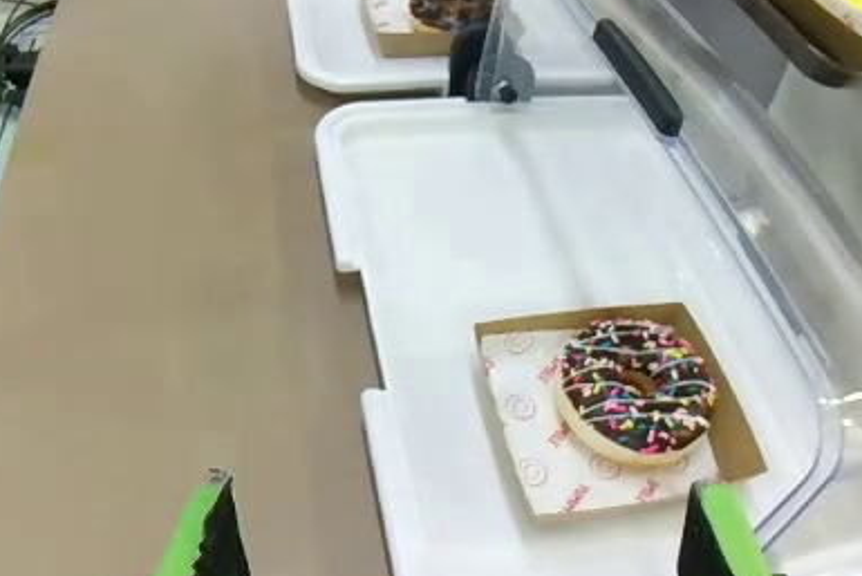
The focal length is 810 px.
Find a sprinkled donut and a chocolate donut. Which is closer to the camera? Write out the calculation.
Sprinkled donut: pixel (634, 397), depth ≈ 43.5 cm
Chocolate donut: pixel (442, 5), depth ≈ 76.4 cm
Comparison: 43.5 < 76.4
Answer: sprinkled donut
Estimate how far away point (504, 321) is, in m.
0.477
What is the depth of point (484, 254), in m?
0.556
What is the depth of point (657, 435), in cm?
42.4
